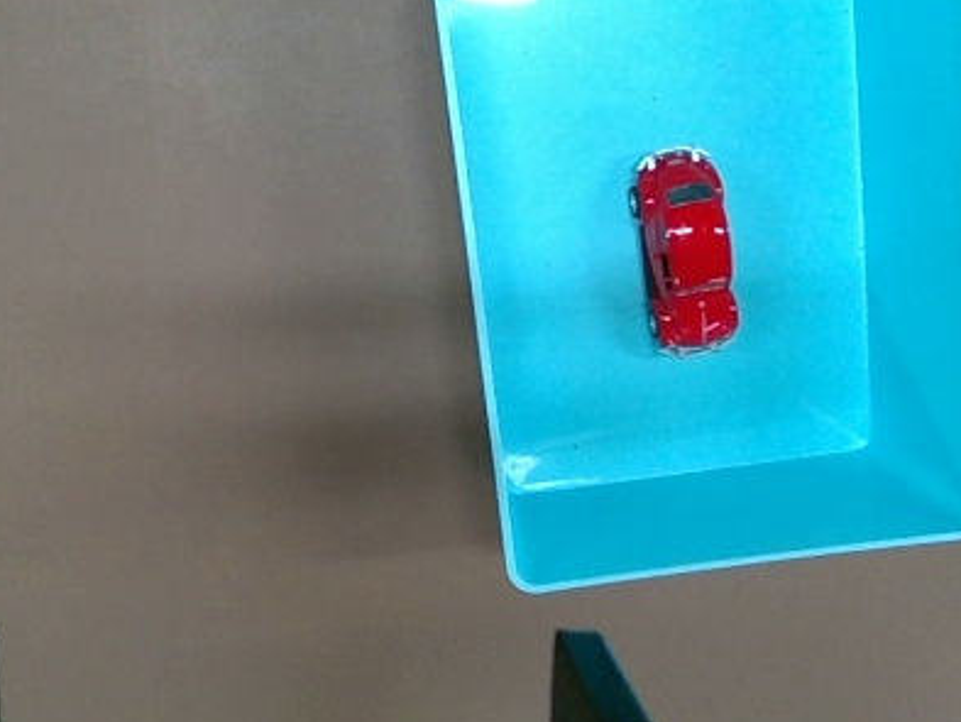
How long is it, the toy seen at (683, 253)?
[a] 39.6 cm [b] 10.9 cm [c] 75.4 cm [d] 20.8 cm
b
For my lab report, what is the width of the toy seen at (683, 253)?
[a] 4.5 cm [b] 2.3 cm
a
